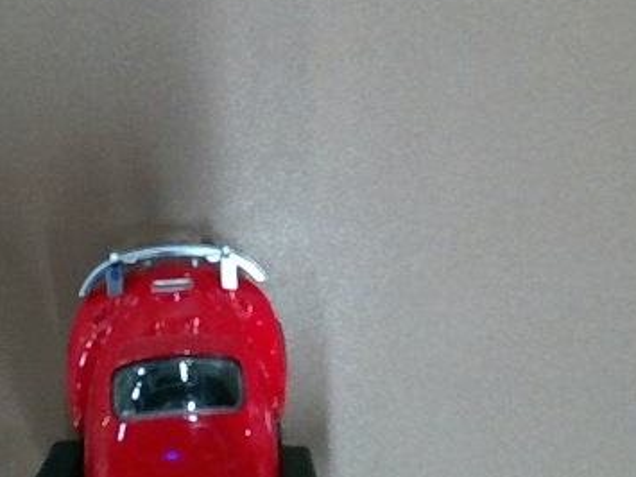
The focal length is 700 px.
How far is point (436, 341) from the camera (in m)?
0.173
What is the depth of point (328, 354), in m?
0.169
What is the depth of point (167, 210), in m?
0.161
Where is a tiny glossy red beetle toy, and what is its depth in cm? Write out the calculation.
Position in the image: (178, 364)
Opposite edges: (85, 452), (278, 452)
Apparent span = 278 − 85 = 193 px
Actual span ≈ 3.7 cm
Distance = focal length × actual span / apparent span = 700 × 3.7 / 193 = 13.4 cm
